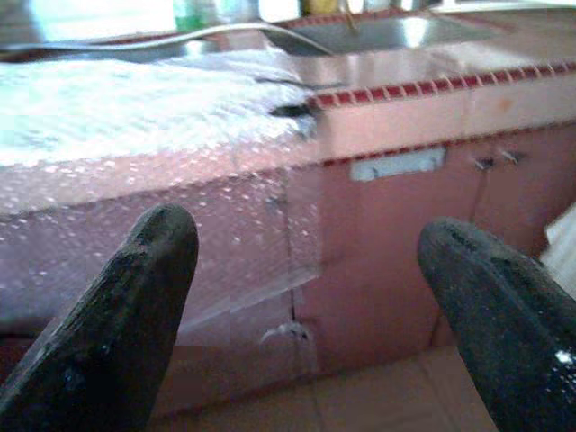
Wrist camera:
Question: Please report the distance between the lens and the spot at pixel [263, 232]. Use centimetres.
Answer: 44.8 cm

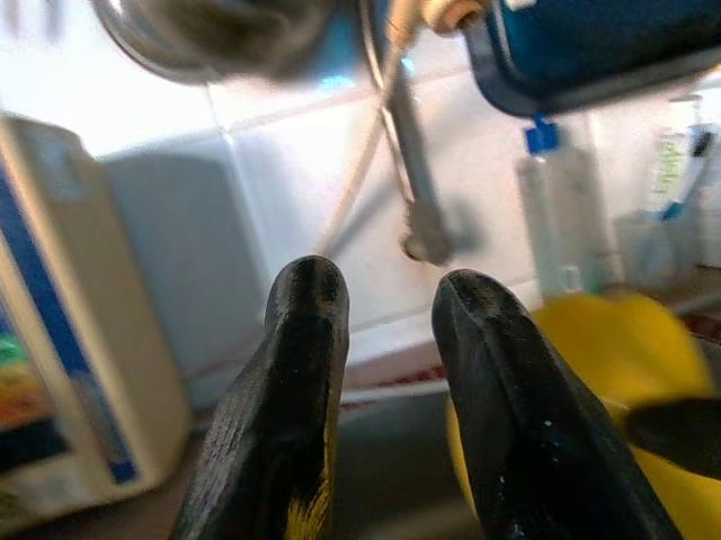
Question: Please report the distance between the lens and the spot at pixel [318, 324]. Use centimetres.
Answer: 7.4 cm

